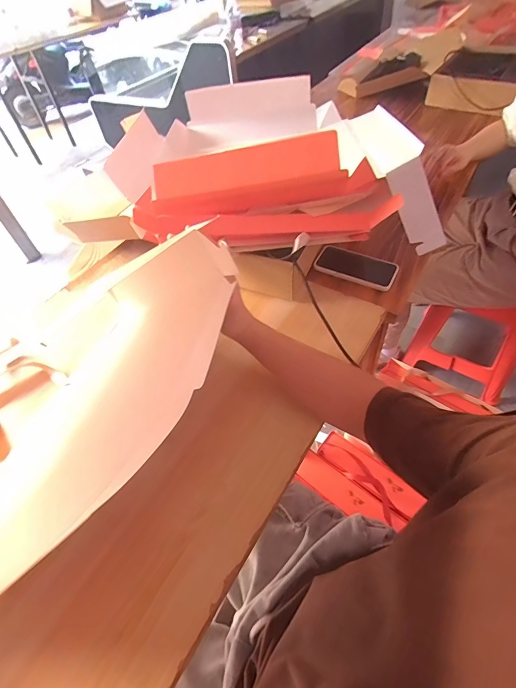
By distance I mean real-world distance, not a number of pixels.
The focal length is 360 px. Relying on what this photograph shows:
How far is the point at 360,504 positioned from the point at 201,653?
0.436m

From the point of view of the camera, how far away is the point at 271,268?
0.627 metres

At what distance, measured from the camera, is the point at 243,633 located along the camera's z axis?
0.482 meters

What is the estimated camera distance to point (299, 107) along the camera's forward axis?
0.840m

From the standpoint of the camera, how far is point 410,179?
592 mm

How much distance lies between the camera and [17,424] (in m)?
0.564

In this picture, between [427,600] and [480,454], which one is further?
[480,454]

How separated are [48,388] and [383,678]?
0.579 metres

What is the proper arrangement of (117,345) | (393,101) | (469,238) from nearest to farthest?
1. (117,345)
2. (469,238)
3. (393,101)

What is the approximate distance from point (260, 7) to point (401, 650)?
9.626 ft

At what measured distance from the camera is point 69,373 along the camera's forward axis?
61.1cm

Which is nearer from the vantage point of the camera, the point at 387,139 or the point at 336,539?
the point at 336,539

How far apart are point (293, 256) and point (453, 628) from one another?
20.11 inches

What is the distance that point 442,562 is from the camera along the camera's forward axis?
0.280 metres

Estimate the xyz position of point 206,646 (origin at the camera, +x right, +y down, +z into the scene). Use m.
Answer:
(-0.077, 0.448, 0.529)

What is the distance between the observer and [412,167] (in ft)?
1.888

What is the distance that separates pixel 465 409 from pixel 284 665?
779 millimetres

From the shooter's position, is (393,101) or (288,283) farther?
(393,101)

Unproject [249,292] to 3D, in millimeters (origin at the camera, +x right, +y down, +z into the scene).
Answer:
(-16, -100, 686)

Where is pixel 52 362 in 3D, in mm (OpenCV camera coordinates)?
(-357, 32, 622)

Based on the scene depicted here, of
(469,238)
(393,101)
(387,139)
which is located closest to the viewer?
(387,139)

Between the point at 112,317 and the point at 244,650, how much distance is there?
54.3 cm

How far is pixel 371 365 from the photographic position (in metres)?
0.868
